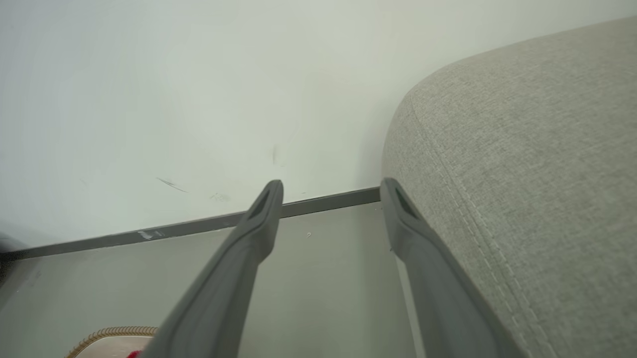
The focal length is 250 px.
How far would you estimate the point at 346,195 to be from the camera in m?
0.512

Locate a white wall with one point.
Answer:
(199, 99)

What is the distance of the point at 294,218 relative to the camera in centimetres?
53.6

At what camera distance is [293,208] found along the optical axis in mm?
523

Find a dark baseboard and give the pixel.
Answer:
(199, 226)

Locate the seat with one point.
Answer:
[522,173]
